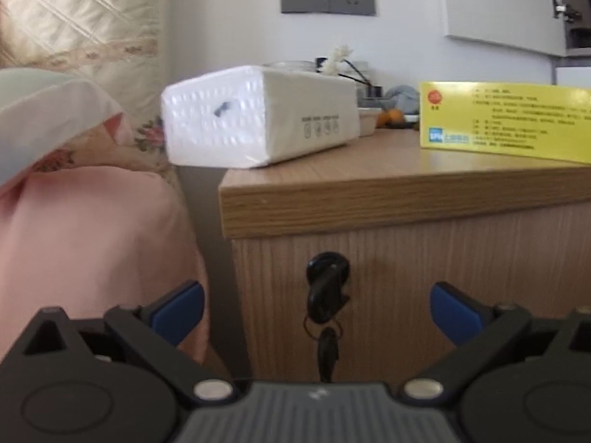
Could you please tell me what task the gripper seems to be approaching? Possibly turning or grasping a key
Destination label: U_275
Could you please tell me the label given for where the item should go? U_275
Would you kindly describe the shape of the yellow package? It is a long rectangular box.
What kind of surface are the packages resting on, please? A wooden cabinet top
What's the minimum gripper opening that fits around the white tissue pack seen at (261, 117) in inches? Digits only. 2.2
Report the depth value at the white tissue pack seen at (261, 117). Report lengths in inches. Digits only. 7.4
